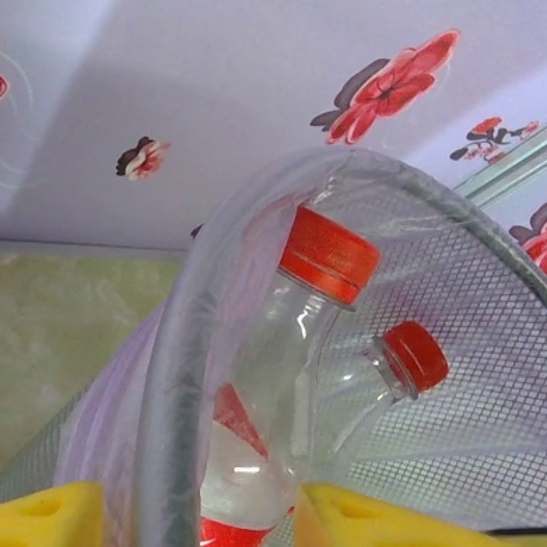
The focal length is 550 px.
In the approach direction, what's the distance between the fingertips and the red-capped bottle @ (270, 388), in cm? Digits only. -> 6.2
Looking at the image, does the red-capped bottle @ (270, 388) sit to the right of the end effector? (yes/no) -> Yes.
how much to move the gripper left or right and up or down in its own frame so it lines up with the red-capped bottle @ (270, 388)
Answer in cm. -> 2.1 right; 2.9 down
